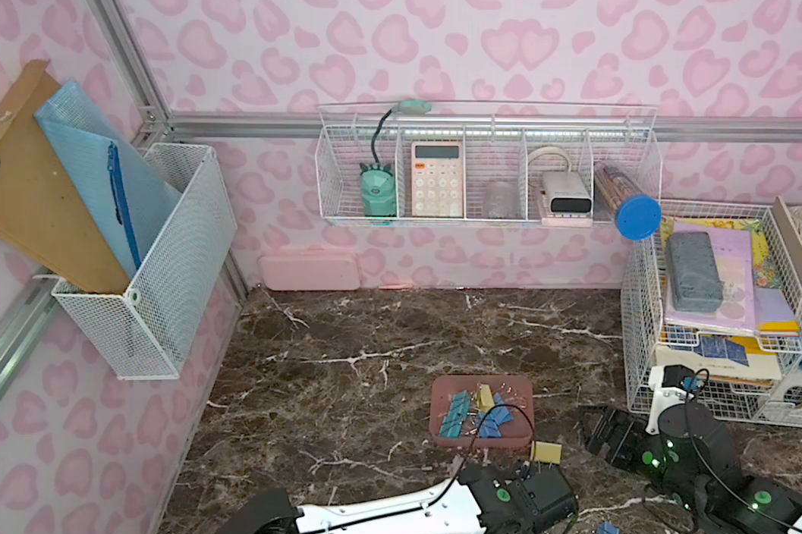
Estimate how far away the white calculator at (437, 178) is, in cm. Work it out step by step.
Edge pixels: (437, 139), (437, 217)
Actual span: about 13.1 cm
Span in pixels = 217 - 139 = 78 px
Focal length: about 570 px
Distance = focal length * actual span / span in pixels = 570 * 13.1 / 78 = 95.7 cm
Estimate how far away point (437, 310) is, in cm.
120.2
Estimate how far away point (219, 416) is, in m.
1.04
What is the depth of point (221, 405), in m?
1.05
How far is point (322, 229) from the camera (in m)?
1.16
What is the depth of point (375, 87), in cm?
93.8
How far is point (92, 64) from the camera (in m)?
0.82
